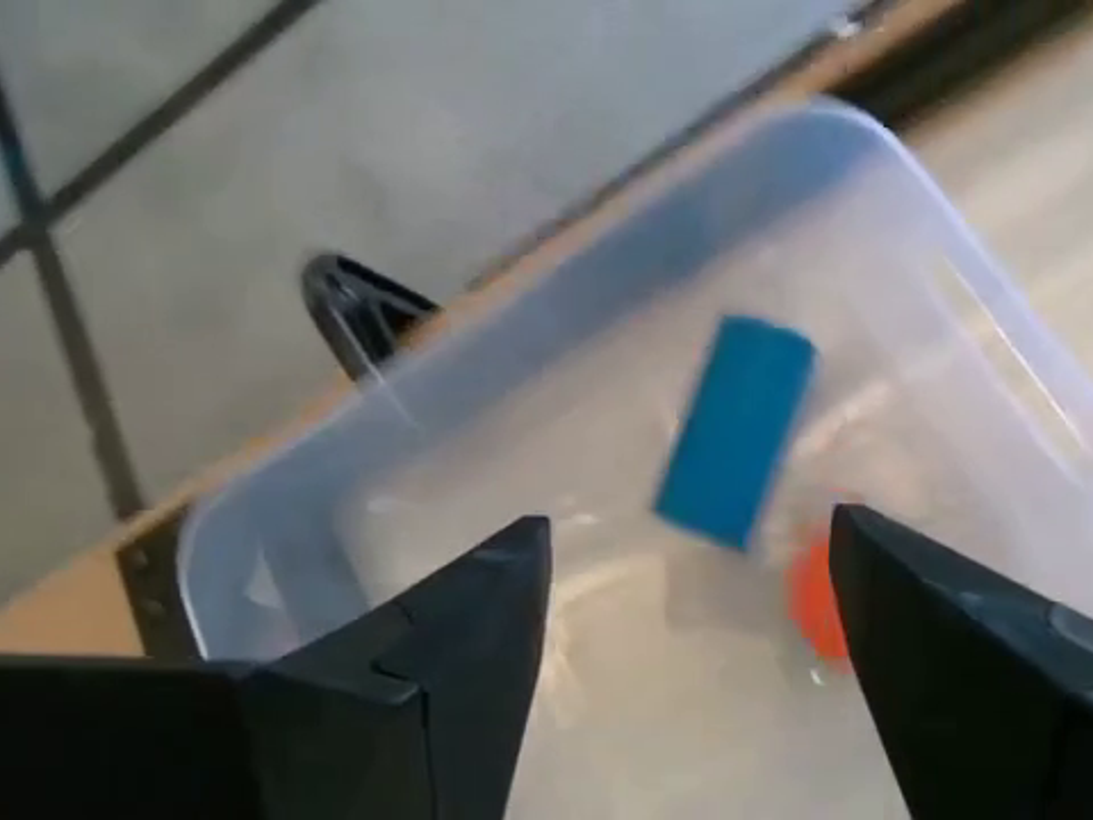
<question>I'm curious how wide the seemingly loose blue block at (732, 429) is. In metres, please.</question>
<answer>0.030 m.</answer>
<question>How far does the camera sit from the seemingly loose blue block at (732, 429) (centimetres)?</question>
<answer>21.3 cm.</answer>
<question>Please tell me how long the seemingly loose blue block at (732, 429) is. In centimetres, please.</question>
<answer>6.4 cm.</answer>
